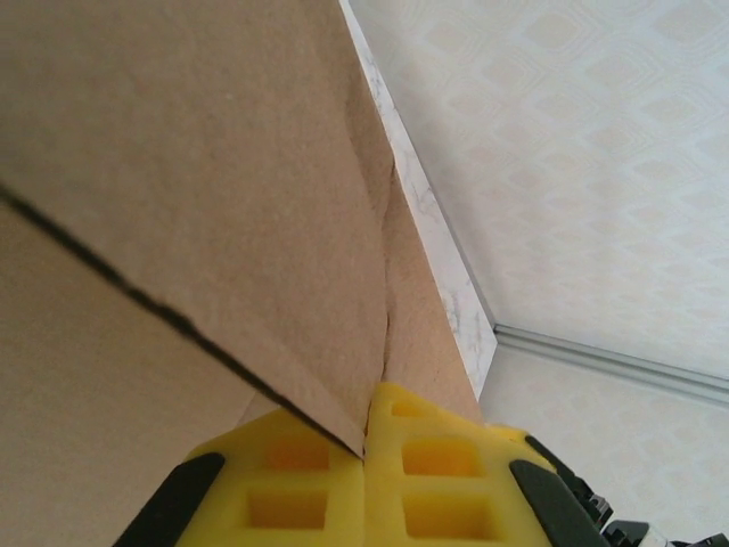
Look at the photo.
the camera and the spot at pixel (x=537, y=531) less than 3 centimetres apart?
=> No.
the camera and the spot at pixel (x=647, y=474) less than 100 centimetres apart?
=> Yes.
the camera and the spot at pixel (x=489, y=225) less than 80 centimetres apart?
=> Yes.
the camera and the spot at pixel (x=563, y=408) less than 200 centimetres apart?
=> Yes.
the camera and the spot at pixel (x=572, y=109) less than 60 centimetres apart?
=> Yes.
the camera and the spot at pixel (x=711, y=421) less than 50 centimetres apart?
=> No.
